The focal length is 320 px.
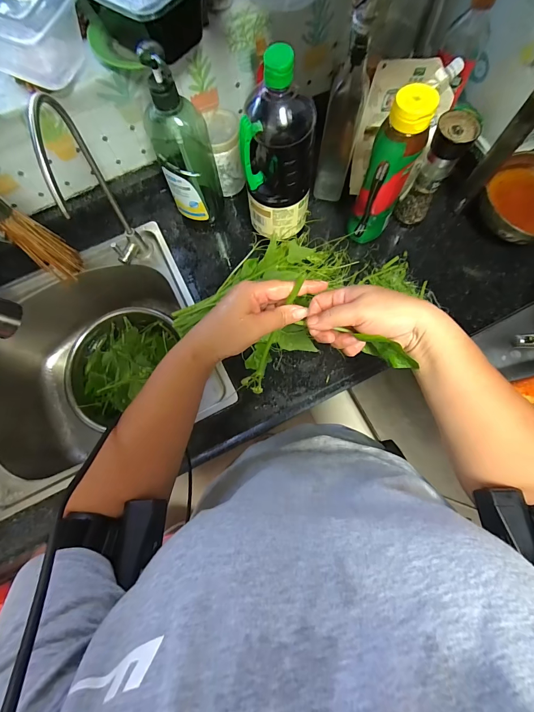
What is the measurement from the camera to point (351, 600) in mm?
170

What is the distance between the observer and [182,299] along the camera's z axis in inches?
23.92

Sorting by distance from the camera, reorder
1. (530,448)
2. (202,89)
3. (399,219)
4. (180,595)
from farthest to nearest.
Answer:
(399,219), (202,89), (530,448), (180,595)

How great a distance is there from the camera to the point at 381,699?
13.3 centimetres

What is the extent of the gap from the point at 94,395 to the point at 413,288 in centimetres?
70.2

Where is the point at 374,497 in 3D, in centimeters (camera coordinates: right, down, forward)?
(8.5, 11.2, 25.1)

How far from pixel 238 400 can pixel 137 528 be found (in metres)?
0.296

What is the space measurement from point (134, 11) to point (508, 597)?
0.642 m

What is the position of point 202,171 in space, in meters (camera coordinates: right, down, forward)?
(-0.111, -0.316, 0.541)

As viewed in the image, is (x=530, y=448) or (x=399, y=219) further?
(x=399, y=219)

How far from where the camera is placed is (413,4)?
48.7 centimetres

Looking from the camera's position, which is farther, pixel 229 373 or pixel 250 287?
pixel 229 373

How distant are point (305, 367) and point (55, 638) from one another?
0.442 m

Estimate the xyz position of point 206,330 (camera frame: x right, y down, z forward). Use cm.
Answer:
(-5.9, -2.5, 31.0)

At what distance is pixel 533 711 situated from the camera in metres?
0.125

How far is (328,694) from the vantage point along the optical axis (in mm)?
138

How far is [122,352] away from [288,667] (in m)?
0.680

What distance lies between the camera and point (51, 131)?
0.495 meters

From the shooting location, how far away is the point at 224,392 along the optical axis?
1.841 feet

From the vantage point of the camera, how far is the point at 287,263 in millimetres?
530

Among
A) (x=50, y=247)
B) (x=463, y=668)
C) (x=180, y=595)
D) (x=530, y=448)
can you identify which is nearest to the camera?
(x=463, y=668)

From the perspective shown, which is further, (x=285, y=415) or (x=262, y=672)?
(x=285, y=415)

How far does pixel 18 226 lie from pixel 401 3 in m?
0.653
